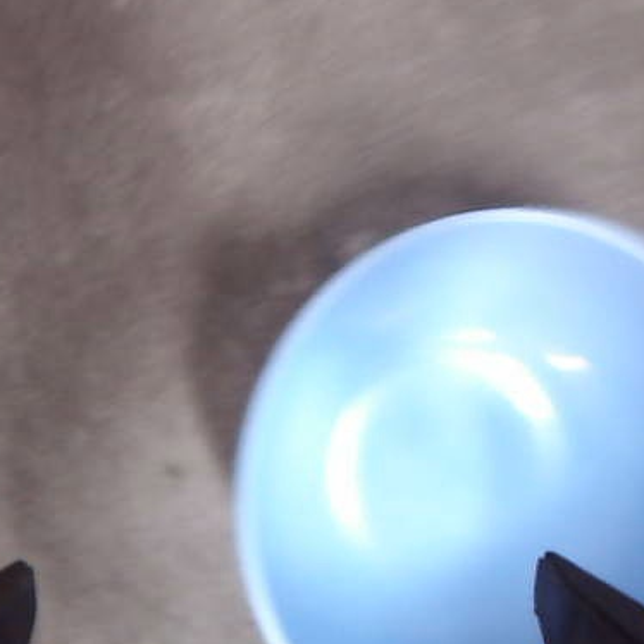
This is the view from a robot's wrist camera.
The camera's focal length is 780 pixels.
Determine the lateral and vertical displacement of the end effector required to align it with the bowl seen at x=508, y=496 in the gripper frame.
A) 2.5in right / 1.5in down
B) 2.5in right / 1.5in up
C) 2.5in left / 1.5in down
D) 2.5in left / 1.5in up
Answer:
A) 2.5in right / 1.5in down
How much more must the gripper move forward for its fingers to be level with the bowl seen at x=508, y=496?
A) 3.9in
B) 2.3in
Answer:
A) 3.9in
